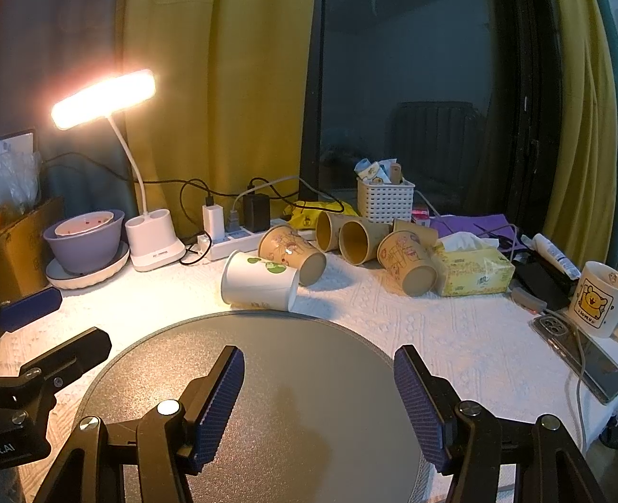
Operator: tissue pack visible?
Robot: yes
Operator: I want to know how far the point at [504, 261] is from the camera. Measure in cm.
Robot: 36.1cm
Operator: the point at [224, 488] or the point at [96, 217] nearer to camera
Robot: the point at [224, 488]
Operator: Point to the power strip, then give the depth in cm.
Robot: [237, 240], 51.2cm
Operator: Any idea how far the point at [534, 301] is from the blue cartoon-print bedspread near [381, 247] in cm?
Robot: can't see any blue cartoon-print bedspread
